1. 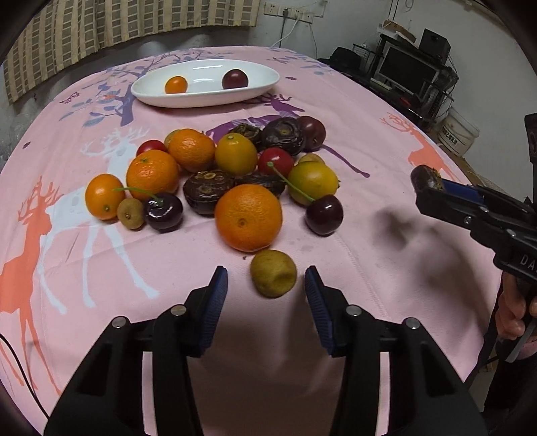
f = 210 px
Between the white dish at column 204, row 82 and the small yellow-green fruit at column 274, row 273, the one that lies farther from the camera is the white dish.
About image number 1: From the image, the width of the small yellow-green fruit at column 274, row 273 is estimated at 27 millimeters.
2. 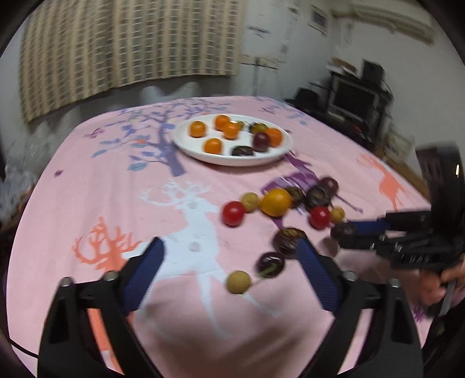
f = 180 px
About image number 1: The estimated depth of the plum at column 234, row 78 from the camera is 254 millimeters.
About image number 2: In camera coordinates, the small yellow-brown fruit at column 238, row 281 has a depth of 148 millimeters.
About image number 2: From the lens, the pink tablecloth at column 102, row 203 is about 217 millimeters away.
